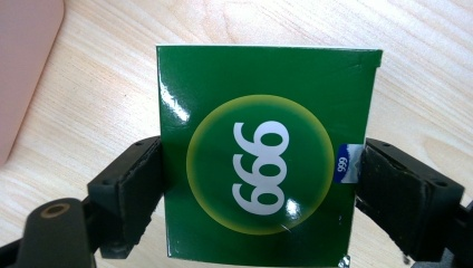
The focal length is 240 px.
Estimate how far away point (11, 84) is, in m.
0.140
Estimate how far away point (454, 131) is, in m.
0.158
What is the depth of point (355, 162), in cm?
8.5
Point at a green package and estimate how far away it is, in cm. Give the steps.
Location: (264, 106)
Opposite edges: (163, 154), (345, 157)
Span in pixels = sqrt((345 - 163)^2 + (157 - 154)^2) = 182 px
Actual span ≈ 6.5 cm
Depth = focal length * actual span / span in pixels = 240 * 6.5 / 182 = 8.6 cm
